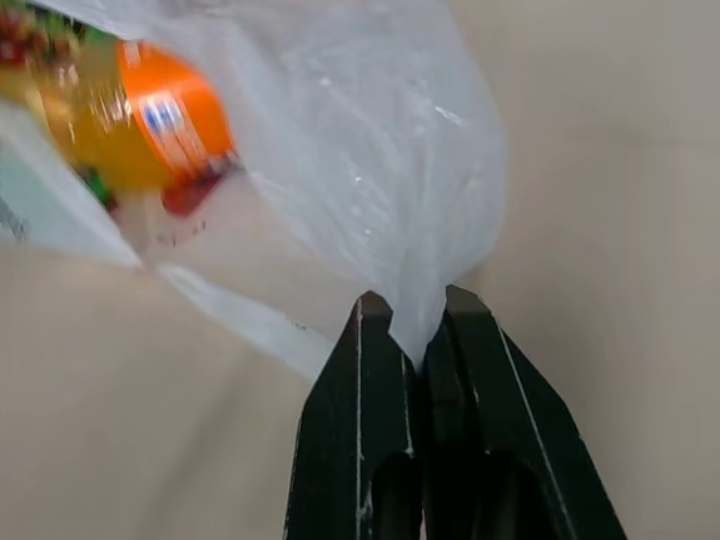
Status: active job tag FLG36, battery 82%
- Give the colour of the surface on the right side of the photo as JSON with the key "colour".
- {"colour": "beige"}
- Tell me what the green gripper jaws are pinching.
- The jaws are black, pinching a plastic bag.
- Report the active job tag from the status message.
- FLG36
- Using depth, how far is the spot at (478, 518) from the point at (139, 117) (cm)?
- ~14.6 centimetres
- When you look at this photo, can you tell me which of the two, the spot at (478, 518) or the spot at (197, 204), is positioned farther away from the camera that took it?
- the spot at (197, 204)
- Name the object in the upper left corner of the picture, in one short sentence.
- It is a bottle of yellow-orange liquid with an orange label.
